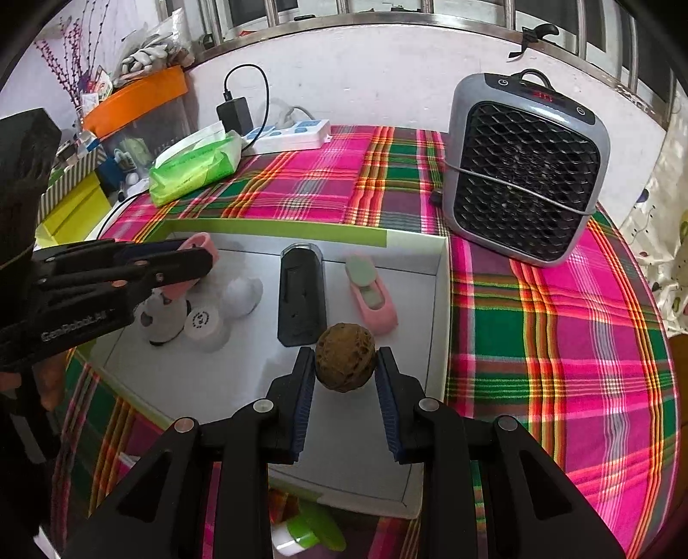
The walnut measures 2.6 centimeters across.
